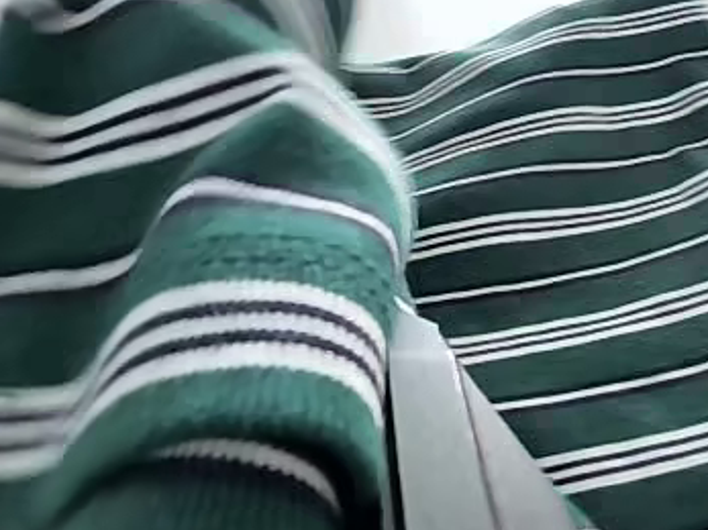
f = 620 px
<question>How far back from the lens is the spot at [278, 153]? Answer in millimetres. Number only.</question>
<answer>76</answer>
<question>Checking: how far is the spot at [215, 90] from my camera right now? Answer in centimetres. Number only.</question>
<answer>9.7</answer>
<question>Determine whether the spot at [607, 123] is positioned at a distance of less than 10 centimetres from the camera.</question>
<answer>No.</answer>
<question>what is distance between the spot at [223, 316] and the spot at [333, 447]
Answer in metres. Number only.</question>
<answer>0.017</answer>
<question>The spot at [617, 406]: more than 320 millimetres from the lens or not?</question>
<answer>No.</answer>
